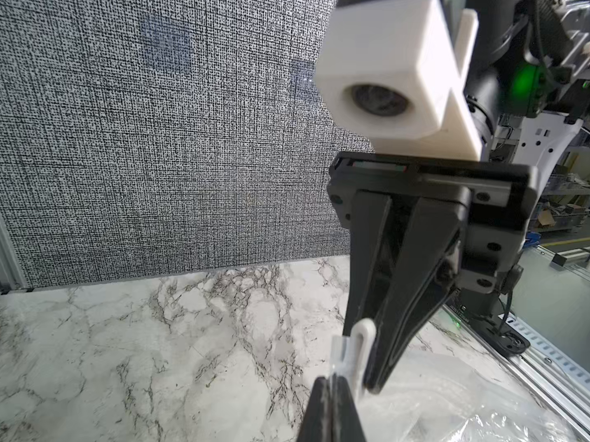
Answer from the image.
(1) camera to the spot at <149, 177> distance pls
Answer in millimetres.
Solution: 518 mm.
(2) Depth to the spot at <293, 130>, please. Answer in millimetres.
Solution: 565 mm.
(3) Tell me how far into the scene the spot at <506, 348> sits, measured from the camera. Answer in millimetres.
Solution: 412 mm.
